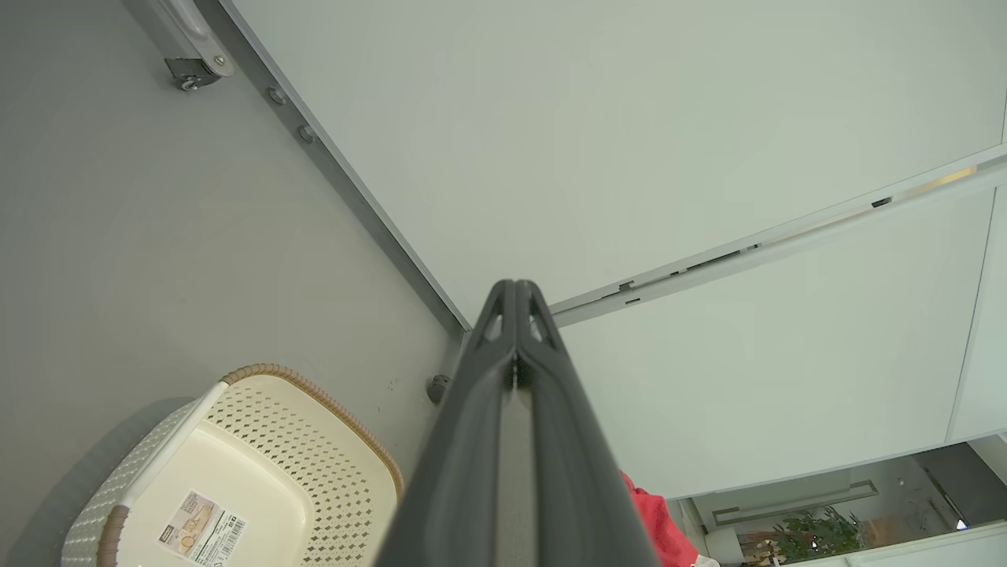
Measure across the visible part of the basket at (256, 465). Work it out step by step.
Actual size: about 29.6 cm
Edges: (118, 465), (396, 465)
Size in the image = 396 - 118 = 278 px
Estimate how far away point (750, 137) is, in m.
0.71
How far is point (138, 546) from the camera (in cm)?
36.6
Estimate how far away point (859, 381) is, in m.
0.99
